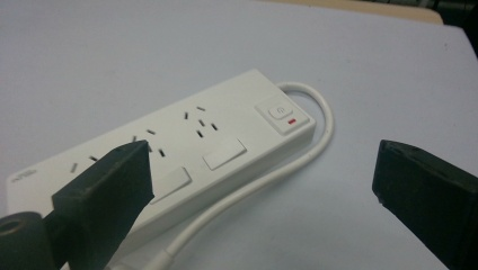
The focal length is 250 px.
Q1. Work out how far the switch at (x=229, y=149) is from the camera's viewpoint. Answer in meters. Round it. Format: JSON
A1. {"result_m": 0.18}

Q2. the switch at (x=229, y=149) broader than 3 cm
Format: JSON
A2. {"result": false}

